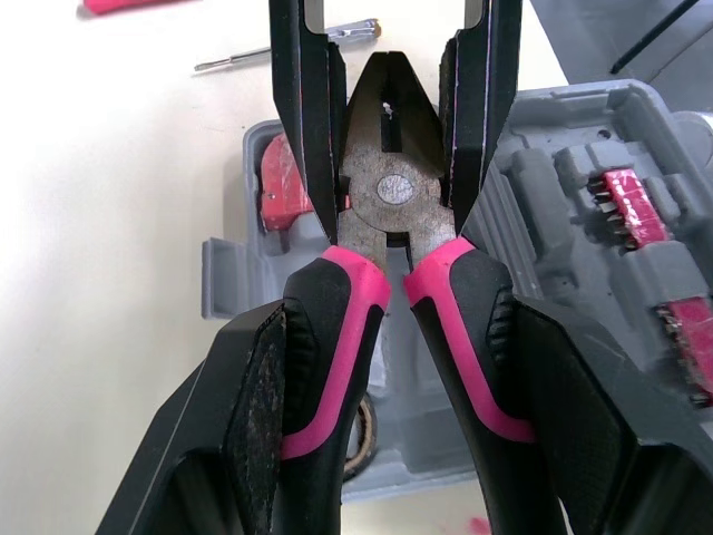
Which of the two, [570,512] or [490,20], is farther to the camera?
[490,20]

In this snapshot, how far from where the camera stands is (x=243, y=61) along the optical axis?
0.296 meters

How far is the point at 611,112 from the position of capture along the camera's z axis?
0.832 feet

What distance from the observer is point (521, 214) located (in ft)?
0.720

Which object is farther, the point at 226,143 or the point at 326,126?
the point at 226,143

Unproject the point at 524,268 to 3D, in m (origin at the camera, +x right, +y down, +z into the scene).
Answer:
(0.077, -0.001, 0.205)

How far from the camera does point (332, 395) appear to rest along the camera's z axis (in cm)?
7.8

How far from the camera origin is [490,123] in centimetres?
10.0

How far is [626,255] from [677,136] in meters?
0.081

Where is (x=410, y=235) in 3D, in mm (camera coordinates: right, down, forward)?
(12, -8, 101)

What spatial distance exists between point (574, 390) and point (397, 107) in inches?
3.12

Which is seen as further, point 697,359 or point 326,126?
point 697,359

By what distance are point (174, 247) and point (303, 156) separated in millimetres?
158

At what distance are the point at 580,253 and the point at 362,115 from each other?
0.154 m

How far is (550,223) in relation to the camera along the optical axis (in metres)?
0.220

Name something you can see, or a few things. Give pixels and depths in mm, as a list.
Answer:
- thin screwdriver (354, 31): 300 mm

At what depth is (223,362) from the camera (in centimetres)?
6.8

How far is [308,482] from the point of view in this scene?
74 mm
